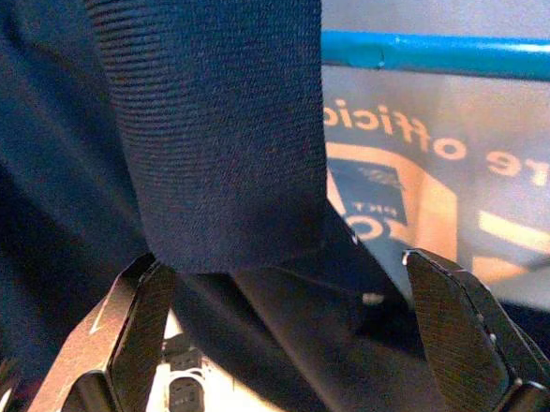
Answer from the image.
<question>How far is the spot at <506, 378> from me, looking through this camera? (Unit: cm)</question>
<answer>approx. 6.8 centimetres</answer>
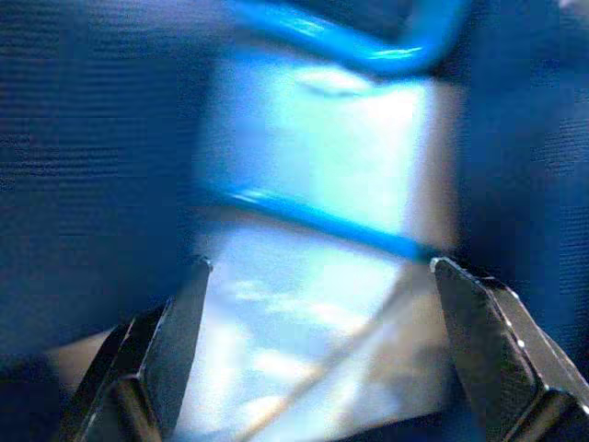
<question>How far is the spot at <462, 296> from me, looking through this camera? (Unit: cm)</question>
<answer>approx. 9.1 centimetres</answer>
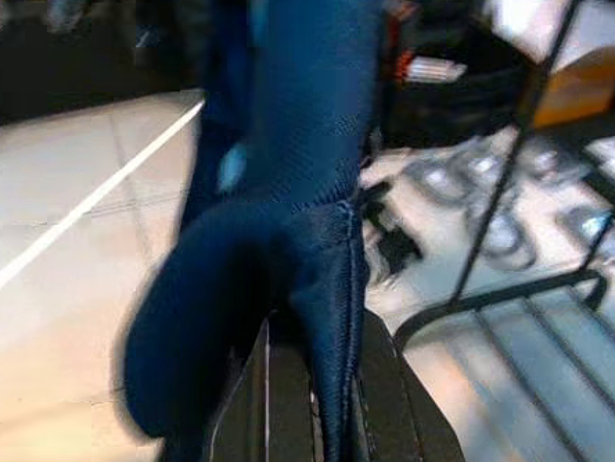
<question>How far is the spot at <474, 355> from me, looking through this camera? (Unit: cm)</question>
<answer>approx. 110.7 centimetres</answer>
